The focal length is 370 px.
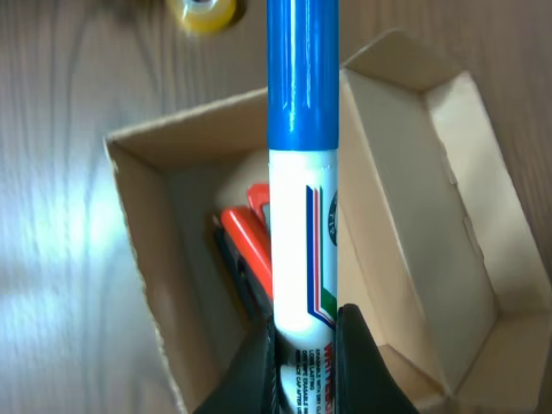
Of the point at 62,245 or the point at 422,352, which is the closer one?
the point at 422,352

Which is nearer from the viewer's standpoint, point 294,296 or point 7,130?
point 294,296

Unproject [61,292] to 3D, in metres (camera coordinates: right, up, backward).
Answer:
(-0.166, -0.067, -0.300)

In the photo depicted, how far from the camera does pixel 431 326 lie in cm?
20.1

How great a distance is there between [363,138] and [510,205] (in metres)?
0.158

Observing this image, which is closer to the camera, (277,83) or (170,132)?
(277,83)

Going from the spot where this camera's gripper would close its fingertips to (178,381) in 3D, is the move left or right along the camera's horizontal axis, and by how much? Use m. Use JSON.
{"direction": "left", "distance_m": 0.058}

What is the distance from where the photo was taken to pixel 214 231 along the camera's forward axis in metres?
0.304

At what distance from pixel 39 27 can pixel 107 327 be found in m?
0.257

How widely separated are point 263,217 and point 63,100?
7.64 inches

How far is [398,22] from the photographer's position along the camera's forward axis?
0.326 m

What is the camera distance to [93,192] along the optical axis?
12.16 inches

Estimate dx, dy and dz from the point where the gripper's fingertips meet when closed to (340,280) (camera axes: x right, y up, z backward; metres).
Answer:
(0.047, -0.024, -0.202)

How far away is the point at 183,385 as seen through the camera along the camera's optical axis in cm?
21.0

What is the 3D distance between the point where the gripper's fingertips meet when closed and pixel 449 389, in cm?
14.8

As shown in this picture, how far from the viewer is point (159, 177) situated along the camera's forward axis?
0.972 feet

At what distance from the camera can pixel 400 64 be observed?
245 mm

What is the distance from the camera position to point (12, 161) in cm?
31.2

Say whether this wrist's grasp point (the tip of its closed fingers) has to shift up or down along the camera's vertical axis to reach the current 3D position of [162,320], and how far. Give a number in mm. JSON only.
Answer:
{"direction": "down", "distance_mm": 29}

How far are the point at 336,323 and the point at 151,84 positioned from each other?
29.6 centimetres

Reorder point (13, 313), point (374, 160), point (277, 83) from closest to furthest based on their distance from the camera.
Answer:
point (277, 83) → point (374, 160) → point (13, 313)

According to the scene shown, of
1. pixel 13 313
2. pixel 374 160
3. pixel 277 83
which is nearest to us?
pixel 277 83

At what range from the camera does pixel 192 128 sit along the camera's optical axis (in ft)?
0.774

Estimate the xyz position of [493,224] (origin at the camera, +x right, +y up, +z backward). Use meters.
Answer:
(0.179, -0.015, -0.293)

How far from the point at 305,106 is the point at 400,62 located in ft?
0.665

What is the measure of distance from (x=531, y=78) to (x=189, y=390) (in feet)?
1.221

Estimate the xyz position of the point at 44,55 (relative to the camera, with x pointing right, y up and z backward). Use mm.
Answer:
(-193, 127, -322)
